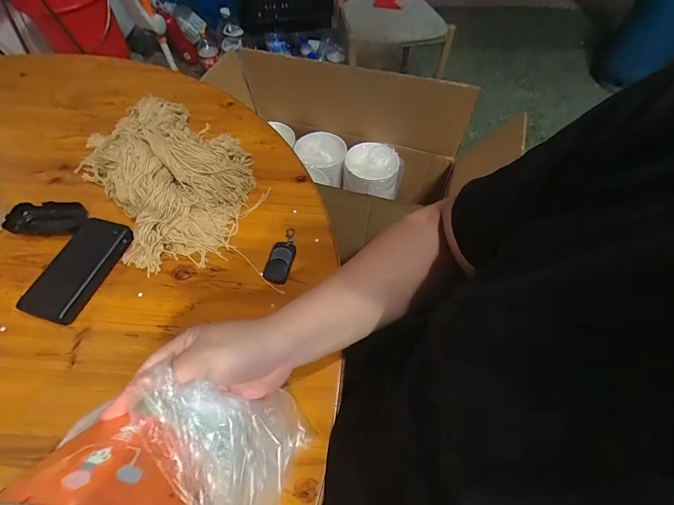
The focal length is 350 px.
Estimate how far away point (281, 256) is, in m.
0.50
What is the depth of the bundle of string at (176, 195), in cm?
56.1
